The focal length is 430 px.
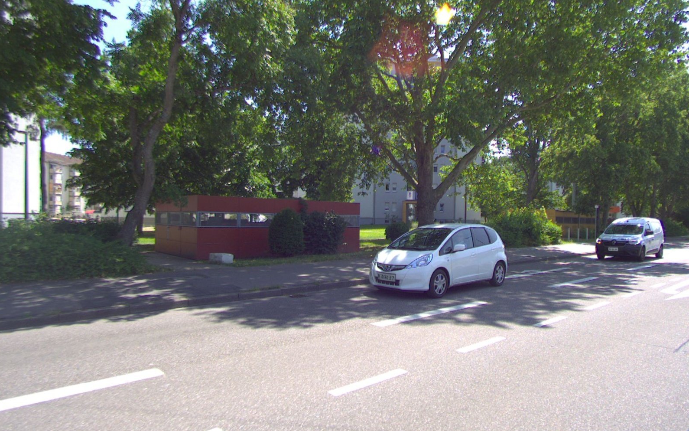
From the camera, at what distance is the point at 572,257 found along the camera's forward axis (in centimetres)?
1832

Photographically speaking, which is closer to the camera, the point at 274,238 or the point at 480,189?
the point at 274,238

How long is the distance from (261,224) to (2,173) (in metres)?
32.1

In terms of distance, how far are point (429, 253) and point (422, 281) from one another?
0.61m

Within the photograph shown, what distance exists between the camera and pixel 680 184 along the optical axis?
44.8 metres

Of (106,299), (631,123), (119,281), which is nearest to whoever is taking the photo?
(106,299)

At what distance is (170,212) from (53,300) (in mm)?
10475

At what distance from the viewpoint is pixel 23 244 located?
30.7 ft

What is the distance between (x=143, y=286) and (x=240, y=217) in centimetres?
767

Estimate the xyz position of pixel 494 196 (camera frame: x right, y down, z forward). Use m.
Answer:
(10.83, -1.35, 30.89)

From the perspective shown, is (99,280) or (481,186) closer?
(99,280)

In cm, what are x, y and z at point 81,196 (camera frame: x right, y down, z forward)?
(-1358, -93, 2245)

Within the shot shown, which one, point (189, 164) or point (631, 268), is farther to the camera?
point (189, 164)

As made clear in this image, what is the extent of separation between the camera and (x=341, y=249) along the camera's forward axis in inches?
773

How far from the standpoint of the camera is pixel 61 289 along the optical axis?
8310mm

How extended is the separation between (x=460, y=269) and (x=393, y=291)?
5.02ft

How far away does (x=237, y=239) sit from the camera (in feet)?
53.5

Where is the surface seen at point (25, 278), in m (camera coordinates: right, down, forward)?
(-6.70, 1.28, 9.11)

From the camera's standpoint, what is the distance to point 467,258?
31.1 feet

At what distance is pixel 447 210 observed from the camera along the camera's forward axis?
6043cm

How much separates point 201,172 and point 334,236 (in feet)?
29.8

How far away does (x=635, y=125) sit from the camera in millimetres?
33019

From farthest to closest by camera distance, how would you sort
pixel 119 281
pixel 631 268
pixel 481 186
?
1. pixel 481 186
2. pixel 631 268
3. pixel 119 281
